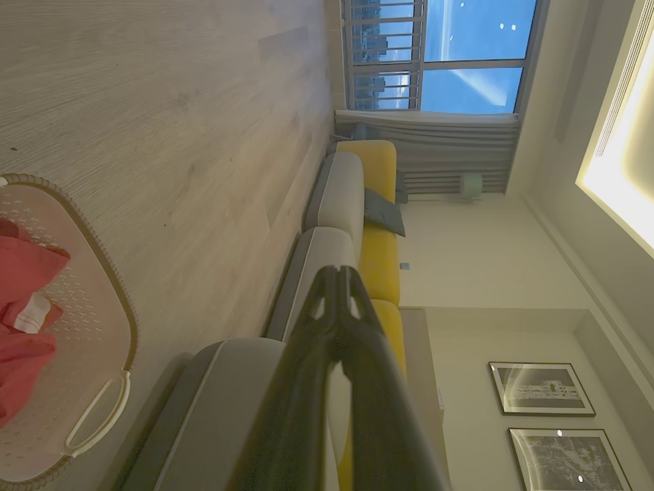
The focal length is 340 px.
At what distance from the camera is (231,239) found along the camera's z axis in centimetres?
118.2

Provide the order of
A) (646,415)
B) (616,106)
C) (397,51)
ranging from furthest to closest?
(397,51), (616,106), (646,415)

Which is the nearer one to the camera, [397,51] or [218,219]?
[218,219]

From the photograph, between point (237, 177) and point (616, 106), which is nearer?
point (237, 177)

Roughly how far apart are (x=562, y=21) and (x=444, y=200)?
7.085 ft

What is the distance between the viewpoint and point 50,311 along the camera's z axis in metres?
0.461

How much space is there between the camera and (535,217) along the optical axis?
3659mm

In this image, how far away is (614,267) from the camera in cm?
267.2

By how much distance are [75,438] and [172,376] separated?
0.451 m

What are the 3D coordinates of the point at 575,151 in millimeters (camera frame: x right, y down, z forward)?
(2578, -979, 3226)

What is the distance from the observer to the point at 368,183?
3.290 metres

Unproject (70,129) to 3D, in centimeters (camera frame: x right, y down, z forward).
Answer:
(-42.4, -19.3, 55.5)

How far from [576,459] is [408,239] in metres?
2.224

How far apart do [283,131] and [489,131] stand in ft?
9.521

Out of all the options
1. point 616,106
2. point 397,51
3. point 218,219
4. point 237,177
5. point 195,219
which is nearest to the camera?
point 195,219

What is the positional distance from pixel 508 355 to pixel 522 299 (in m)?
0.484

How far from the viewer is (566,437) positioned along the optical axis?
2.105 meters

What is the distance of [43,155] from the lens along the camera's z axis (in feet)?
1.673

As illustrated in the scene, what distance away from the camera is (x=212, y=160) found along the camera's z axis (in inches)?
40.75

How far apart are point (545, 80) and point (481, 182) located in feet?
4.076

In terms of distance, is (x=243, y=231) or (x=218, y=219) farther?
(x=243, y=231)

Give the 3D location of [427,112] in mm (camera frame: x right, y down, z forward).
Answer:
(1188, -1586, 3836)

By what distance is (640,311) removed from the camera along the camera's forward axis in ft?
7.831
